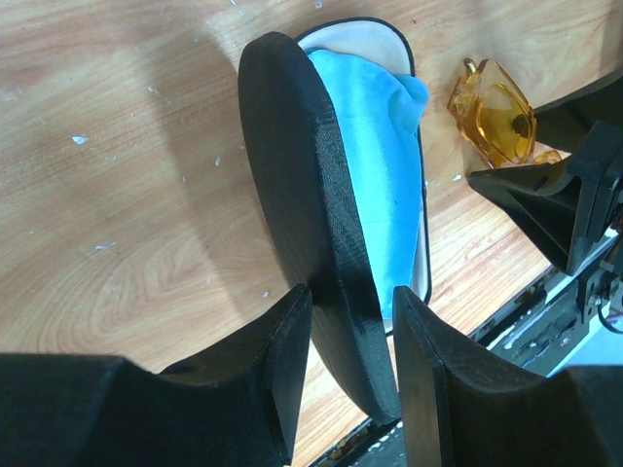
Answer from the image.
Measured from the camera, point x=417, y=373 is 0.09 metres away.
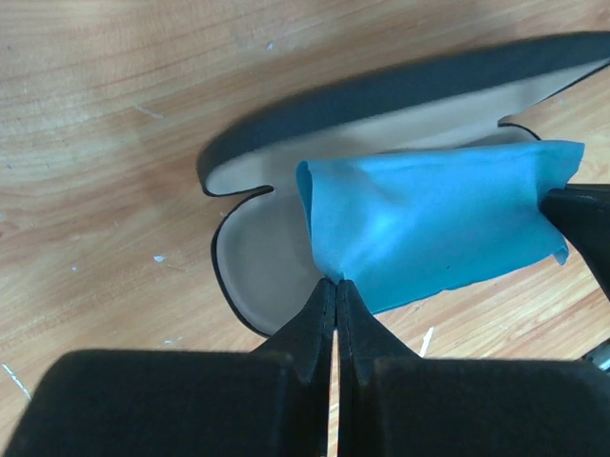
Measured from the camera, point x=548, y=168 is 0.17 metres away.
